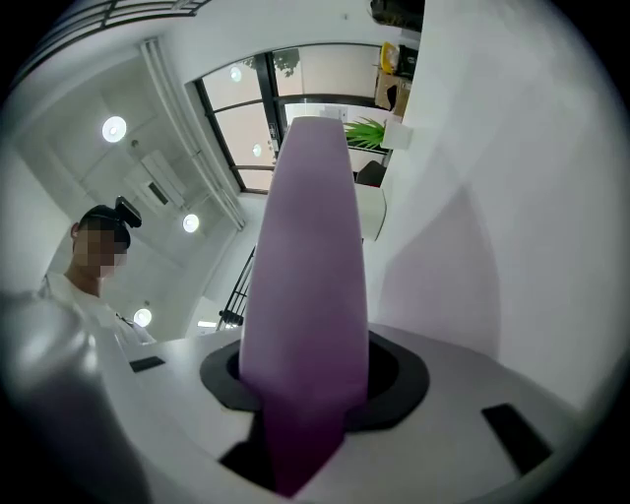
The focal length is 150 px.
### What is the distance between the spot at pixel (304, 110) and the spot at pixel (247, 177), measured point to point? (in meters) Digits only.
2.72

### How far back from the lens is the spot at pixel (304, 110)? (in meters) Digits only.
2.24

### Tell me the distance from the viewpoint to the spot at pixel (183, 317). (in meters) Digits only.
3.44

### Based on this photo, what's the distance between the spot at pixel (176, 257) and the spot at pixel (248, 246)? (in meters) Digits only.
2.40

